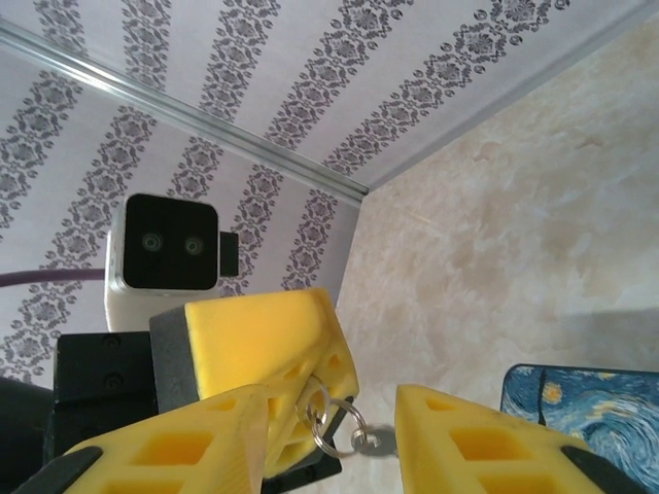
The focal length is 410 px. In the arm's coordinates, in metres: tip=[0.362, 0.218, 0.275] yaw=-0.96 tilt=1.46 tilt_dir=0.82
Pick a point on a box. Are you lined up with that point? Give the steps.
Box: at (587, 412)
Where the gripper would land if it went straight down: right of the image
Offset right in the image ~ -0.043 m
Offset up in the image ~ 0.066 m
Image right, in the arm's axes = (cos(yaw), sin(yaw)) = (cos(-0.96), sin(-0.96)) = (0.574, -0.819)
Image up, in the arm's axes = (-sin(yaw), cos(yaw)) = (0.819, 0.574)
Move = offset right * image right + offset up * image up = -0.043 * (0.574, -0.819) + 0.066 * (0.819, 0.574) = (0.029, 0.073) m
Target = tip + move = (0.362, 0.218) + (0.029, 0.073) = (0.391, 0.291) m
Length of the move = sqrt(0.029**2 + 0.073**2) = 0.079 m
Lined up (within 0.02 m)? 0.079 >= 0.02, so no
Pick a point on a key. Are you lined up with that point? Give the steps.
Key: at (332, 417)
Where the gripper would land if it went straight down: right of the image
Offset right in the image ~ -0.030 m
Offset up in the image ~ 0.015 m
Image right, in the arm's axes = (cos(yaw), sin(yaw)) = (cos(-0.96), sin(-0.96)) = (0.574, -0.819)
Image up, in the arm's axes = (-sin(yaw), cos(yaw)) = (0.819, 0.574)
Move = offset right * image right + offset up * image up = -0.030 * (0.574, -0.819) + 0.015 * (0.819, 0.574) = (-0.005, 0.033) m
Target = tip + move = (0.362, 0.218) + (-0.005, 0.033) = (0.357, 0.251) m
Length of the move = sqrt((-0.005)**2 + 0.033**2) = 0.033 m
Lined up (within 0.02 m)? 0.033 >= 0.02, so no
